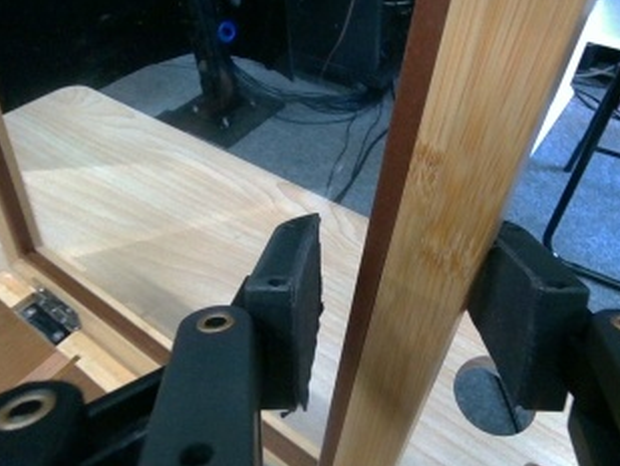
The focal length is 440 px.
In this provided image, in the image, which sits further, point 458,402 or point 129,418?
point 458,402

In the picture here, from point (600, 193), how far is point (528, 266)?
1.359 metres

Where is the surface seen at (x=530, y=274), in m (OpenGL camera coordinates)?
(0.040, -0.007, -0.075)

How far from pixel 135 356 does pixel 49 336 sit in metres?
0.051

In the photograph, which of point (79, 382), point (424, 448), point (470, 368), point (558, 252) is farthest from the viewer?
point (558, 252)

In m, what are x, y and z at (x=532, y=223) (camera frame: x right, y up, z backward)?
(0.602, 0.025, -1.122)

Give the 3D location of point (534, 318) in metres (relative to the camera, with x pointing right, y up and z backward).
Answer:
(0.039, -0.015, -0.072)

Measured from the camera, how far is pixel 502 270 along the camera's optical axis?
85mm

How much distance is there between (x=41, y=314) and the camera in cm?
23.2

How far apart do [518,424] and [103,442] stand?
0.248 m

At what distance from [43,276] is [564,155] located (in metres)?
1.439

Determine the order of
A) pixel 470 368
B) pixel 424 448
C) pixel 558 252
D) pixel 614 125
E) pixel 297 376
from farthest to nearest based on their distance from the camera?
pixel 614 125 > pixel 558 252 > pixel 470 368 > pixel 424 448 > pixel 297 376

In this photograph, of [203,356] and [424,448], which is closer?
[203,356]

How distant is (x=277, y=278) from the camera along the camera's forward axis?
0.262 ft

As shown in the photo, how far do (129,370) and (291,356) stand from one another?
0.504 ft

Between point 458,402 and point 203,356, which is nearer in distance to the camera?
point 203,356

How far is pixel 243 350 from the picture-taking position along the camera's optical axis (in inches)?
2.60

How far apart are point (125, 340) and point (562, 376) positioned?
18.8 cm

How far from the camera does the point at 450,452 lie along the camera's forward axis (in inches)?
9.29

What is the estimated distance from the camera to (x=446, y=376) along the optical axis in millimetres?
266

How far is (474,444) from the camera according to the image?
237mm

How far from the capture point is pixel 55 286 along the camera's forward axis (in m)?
0.232

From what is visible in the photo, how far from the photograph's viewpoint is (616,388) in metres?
0.057
